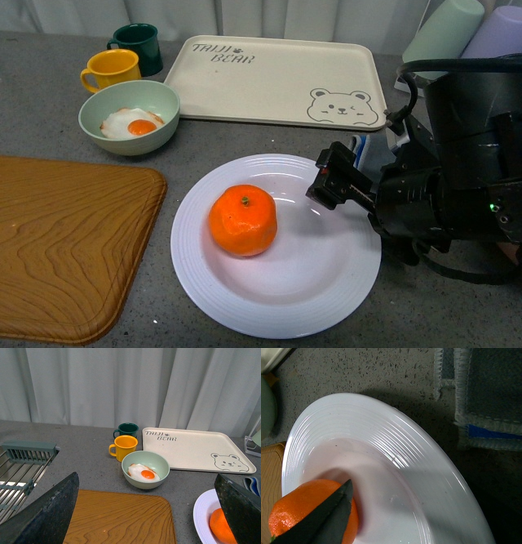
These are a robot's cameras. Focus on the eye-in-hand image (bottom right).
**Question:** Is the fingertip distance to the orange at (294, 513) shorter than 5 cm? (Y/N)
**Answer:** N.

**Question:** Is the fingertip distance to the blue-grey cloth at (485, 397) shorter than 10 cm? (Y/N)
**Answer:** Y.

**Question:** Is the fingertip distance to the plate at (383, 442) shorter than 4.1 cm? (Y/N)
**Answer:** Y.

